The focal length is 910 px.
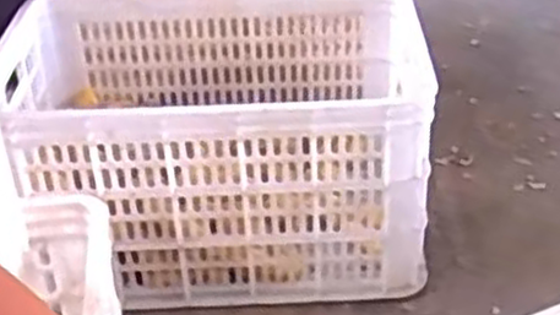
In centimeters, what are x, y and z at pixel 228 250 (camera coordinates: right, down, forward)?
(-6.2, 11.4, 111.2)

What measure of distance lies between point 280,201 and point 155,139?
16.8 centimetres

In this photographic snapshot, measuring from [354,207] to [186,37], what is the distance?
40.4cm

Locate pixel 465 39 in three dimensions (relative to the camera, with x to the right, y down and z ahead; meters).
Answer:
(0.362, -0.231, 1.752)

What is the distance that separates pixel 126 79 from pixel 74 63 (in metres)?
0.08

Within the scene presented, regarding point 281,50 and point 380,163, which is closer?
point 380,163

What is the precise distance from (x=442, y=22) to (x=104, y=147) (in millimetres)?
967

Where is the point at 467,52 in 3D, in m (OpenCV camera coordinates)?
(0.363, -0.204, 1.733)

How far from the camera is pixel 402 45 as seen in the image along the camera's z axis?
50.68 inches

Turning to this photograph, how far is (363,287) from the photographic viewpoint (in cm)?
113.8

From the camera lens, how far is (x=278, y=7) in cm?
132.8

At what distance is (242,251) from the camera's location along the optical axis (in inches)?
43.76

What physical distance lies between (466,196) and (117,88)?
546 mm

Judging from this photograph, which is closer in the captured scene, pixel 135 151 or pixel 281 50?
pixel 135 151

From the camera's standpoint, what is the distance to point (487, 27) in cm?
179.7

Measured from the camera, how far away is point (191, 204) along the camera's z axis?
1077mm

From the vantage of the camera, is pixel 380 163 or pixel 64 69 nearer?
pixel 380 163

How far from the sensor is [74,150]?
103.5 centimetres

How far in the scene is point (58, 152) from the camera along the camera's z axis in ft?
3.40

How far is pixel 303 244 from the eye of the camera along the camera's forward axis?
1113 mm

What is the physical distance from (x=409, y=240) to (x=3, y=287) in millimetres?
825
